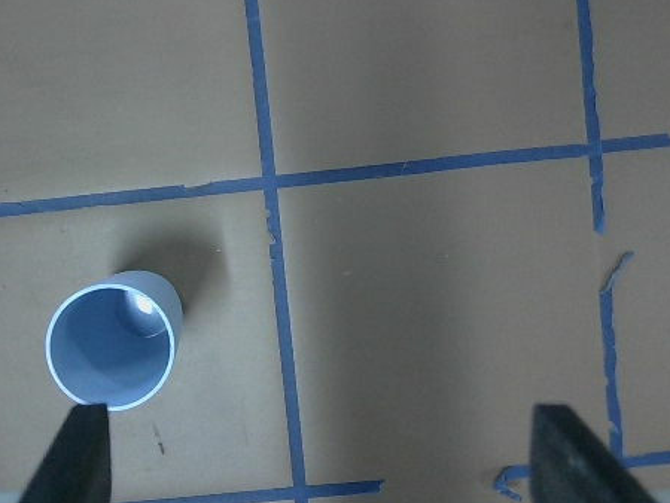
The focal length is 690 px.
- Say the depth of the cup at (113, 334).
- Around 20.1 in
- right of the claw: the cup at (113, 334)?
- No
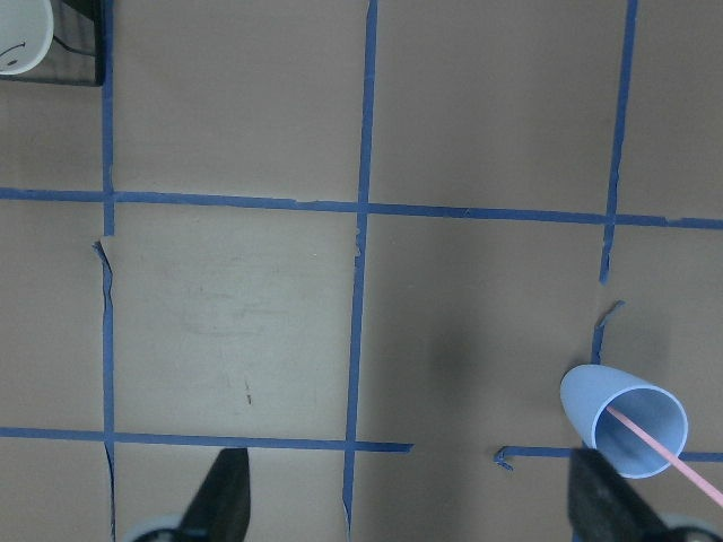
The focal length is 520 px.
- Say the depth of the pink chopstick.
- Around 15.4 in
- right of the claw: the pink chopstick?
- Yes
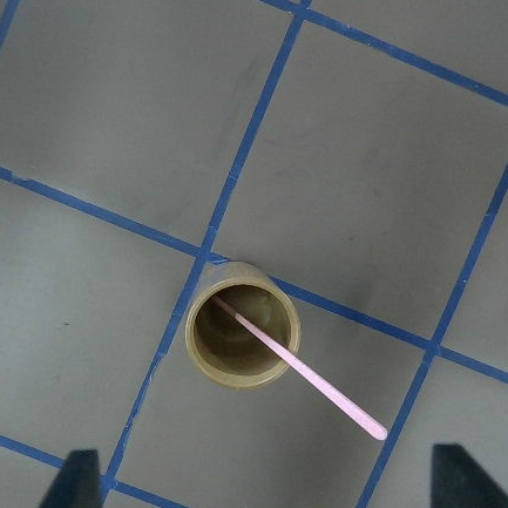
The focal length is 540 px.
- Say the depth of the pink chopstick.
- Around 12.9 in
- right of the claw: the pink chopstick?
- Yes
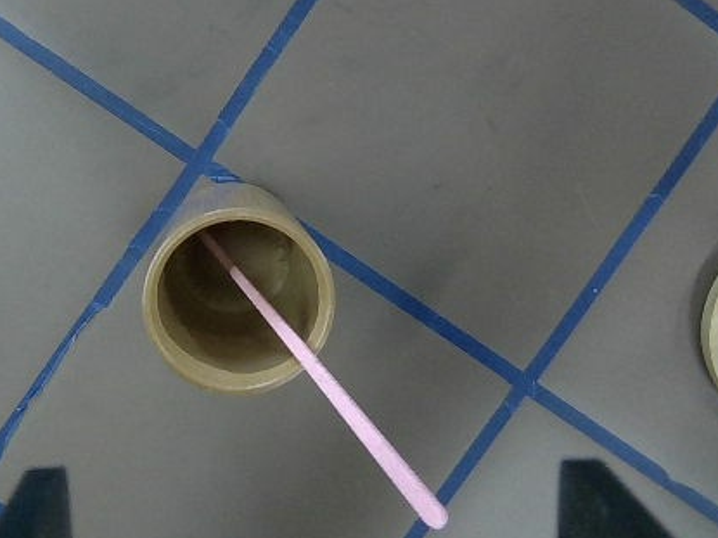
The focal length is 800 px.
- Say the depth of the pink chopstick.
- Around 10.8 in
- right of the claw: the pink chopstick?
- Yes
